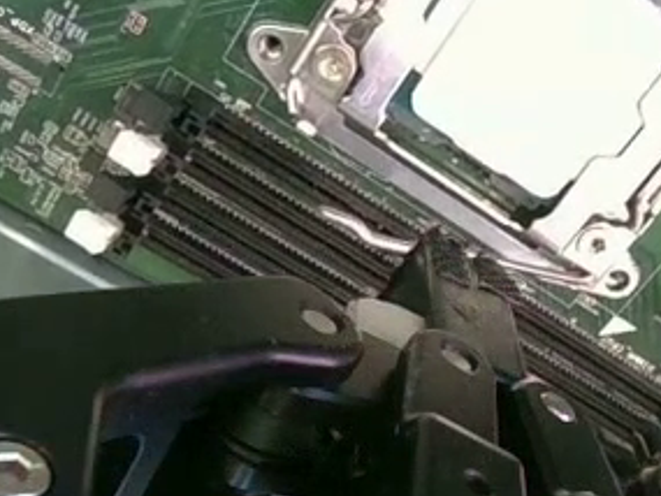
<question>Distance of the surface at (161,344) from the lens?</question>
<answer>Roughly 9.4 centimeters.</answer>
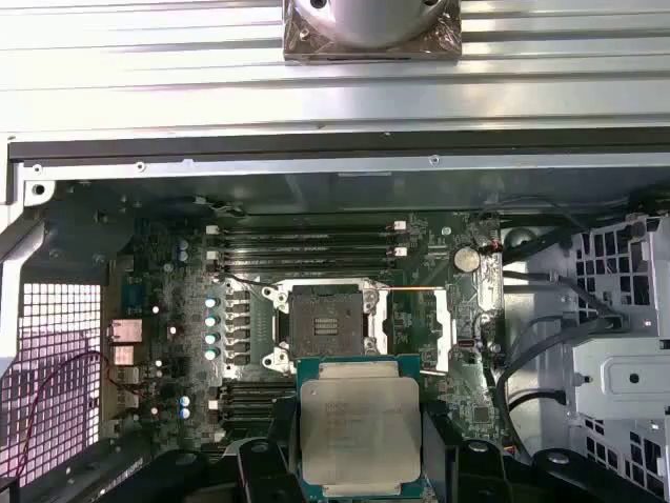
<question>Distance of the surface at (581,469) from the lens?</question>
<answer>Roughly 10.1 centimeters.</answer>
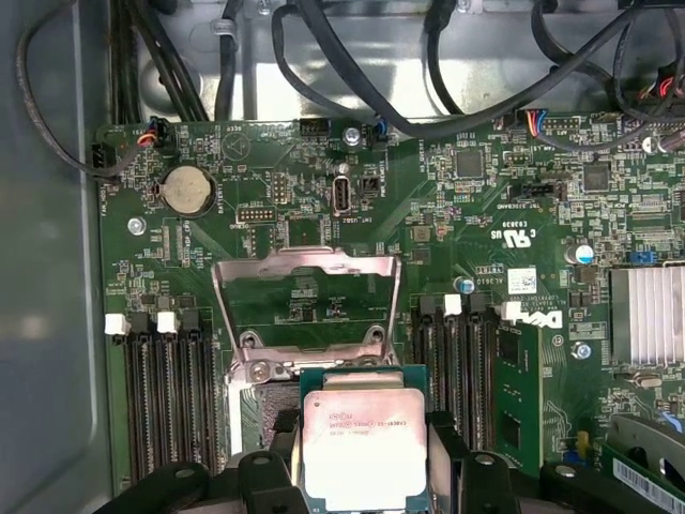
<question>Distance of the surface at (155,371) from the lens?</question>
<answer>Roughly 18.1 centimeters.</answer>
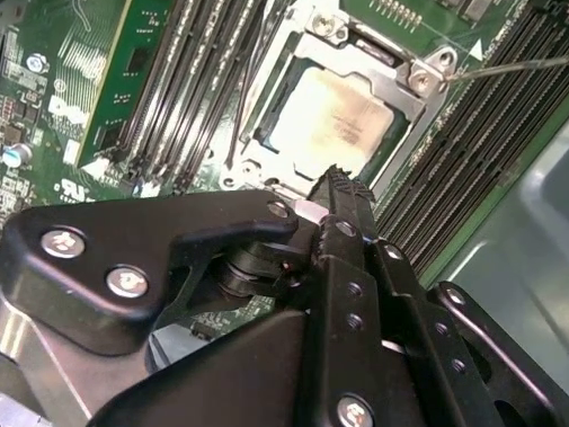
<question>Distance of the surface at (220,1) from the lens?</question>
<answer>Roughly 17.5 centimeters.</answer>
